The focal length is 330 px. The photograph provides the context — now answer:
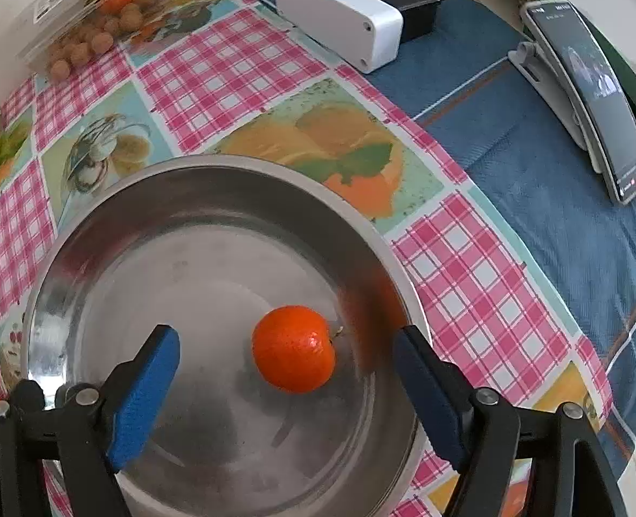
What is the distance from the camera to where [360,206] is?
0.603 feet

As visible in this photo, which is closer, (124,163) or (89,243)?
(89,243)

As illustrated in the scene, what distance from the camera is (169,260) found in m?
0.182

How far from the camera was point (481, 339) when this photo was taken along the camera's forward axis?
0.160 meters

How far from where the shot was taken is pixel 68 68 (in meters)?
0.239

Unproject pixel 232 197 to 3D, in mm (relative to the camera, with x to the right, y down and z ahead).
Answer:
(-47, -33, 174)

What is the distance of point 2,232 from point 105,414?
0.281m

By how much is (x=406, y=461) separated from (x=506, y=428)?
7.5cm

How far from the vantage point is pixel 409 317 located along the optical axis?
0.136 meters

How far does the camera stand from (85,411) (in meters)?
0.060

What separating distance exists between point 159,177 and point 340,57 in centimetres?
16.0

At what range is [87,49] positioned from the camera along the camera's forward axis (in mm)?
235

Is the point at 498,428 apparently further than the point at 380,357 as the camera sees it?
No

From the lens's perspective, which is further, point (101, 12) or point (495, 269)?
point (101, 12)

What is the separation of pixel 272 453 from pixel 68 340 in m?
0.146

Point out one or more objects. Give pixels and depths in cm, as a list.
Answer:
- orange (294, 349): 13.2 cm
- steel bowl (200, 195): 17.5 cm

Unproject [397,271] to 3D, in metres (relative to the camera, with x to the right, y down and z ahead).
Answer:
(0.035, 0.006, 0.141)

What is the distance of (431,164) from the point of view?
7.39 inches
